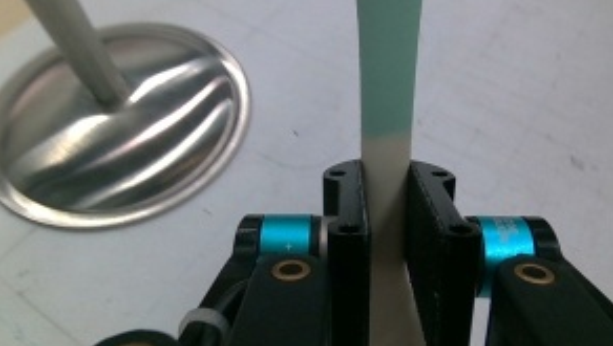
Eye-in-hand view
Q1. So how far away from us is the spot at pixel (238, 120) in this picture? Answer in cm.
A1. roughly 26.3 centimeters

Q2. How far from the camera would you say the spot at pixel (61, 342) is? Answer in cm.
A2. roughly 20.3 centimeters

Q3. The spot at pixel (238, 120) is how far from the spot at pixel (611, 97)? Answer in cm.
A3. roughly 22.7 centimeters

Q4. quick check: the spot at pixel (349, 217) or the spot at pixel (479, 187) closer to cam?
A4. the spot at pixel (349, 217)

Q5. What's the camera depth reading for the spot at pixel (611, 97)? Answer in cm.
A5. roughly 26.7 centimeters

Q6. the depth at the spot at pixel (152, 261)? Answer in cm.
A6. roughly 22.1 centimeters

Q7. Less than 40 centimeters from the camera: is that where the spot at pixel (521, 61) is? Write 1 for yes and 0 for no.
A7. 1

